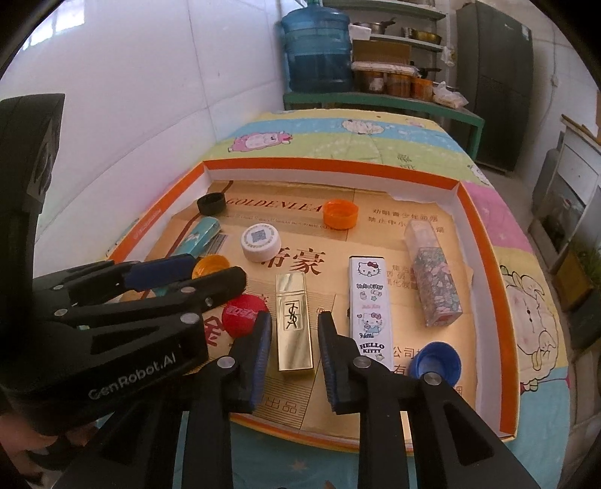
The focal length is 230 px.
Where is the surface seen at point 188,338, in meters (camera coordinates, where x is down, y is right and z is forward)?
(0.026, -0.035, 0.067)

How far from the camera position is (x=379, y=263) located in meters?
0.147

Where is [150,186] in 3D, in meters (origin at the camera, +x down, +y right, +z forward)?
(-0.108, -0.221, 0.290)

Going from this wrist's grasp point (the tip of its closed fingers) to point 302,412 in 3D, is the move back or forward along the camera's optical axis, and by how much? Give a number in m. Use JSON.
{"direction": "back", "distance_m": 0.026}

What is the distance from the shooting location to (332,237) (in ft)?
0.605

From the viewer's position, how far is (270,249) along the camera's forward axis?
0.545 feet

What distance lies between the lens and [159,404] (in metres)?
0.052

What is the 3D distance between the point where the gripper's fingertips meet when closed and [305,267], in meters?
0.047

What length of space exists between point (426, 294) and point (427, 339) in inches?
1.14

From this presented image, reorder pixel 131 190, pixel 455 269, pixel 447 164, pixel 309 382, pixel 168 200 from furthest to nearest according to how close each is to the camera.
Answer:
pixel 447 164 > pixel 131 190 > pixel 168 200 > pixel 455 269 > pixel 309 382

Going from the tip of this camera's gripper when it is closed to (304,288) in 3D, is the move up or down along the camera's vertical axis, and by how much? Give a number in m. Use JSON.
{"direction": "up", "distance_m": 0.019}

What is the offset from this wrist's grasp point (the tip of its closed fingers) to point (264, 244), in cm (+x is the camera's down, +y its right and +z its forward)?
(-4.6, -2.4, 3.7)

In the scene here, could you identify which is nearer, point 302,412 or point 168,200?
point 302,412

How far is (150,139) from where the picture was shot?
265 mm

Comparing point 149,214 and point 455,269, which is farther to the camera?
point 149,214

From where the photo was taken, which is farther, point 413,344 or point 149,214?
point 149,214

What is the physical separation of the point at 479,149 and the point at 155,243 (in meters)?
2.111

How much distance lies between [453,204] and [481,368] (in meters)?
0.160

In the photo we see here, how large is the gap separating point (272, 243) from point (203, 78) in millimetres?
418

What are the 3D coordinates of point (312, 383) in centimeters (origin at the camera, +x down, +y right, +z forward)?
(6.9, 0.9, 11.4)

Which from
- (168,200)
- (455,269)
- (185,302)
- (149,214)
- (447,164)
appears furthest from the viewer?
(447,164)

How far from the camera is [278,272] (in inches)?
6.50

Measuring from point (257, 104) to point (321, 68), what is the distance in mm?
360

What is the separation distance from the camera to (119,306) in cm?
7.1

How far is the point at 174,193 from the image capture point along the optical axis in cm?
22.3

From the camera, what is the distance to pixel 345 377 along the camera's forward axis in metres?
0.073

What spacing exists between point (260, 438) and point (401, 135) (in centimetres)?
48.0
